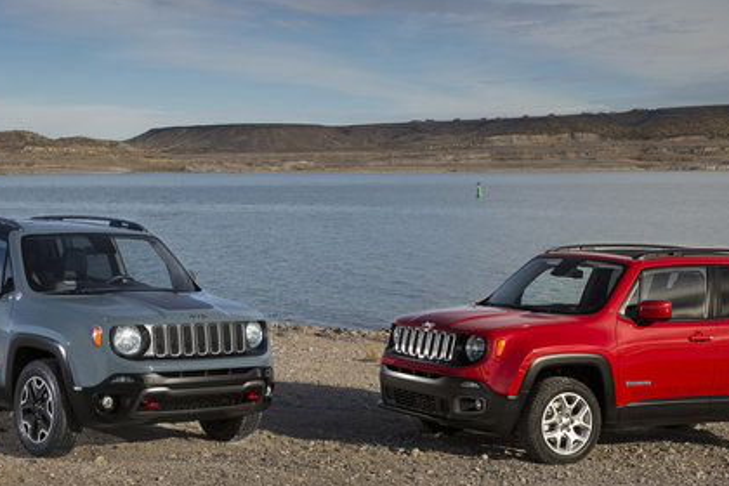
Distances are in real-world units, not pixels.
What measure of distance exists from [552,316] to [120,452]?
3781mm

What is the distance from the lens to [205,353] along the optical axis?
895cm

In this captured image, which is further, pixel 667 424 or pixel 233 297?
pixel 233 297

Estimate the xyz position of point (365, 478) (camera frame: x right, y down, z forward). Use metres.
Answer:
(0.01, 1.78, 8.58)

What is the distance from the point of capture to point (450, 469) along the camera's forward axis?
903 cm

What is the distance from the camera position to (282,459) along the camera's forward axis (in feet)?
30.4

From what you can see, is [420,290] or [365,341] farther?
[420,290]

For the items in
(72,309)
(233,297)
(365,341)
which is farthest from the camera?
(233,297)

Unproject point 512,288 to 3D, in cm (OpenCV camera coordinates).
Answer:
(135, 42, 1035)

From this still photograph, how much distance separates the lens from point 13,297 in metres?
9.28

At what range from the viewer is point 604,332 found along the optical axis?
9.36m

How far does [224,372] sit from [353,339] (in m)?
12.1

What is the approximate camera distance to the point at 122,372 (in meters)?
8.54

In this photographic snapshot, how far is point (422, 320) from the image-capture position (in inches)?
385

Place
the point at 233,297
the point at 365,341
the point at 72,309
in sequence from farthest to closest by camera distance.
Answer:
the point at 233,297, the point at 365,341, the point at 72,309

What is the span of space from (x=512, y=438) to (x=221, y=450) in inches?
96.1

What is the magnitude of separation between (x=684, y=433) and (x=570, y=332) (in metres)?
2.71

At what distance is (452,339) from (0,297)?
3760 millimetres

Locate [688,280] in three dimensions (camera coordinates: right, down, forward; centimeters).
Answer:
(282, 33, 991)

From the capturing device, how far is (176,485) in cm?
818

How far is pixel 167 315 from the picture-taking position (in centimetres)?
881

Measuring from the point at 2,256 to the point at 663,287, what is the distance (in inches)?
223

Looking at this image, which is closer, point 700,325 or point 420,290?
point 700,325
